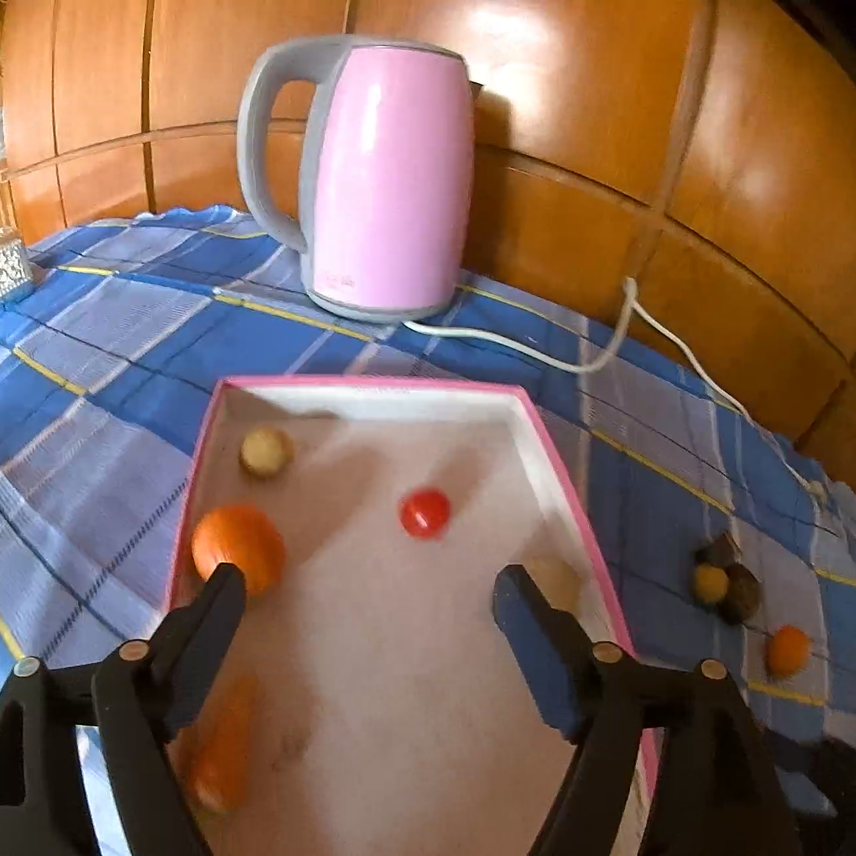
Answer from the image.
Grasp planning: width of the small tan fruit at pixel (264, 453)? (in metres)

About 0.026m, judging by the image.

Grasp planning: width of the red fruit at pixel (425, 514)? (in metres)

About 0.025m, judging by the image.

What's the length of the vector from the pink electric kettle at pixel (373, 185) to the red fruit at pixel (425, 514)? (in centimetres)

roughly 23.1cm

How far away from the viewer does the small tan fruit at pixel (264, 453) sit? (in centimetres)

It's about 19.8cm away.

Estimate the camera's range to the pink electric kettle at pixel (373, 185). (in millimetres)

It's roughly 243mm from the lens.

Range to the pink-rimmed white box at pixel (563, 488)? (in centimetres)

About 19.5cm from the camera.

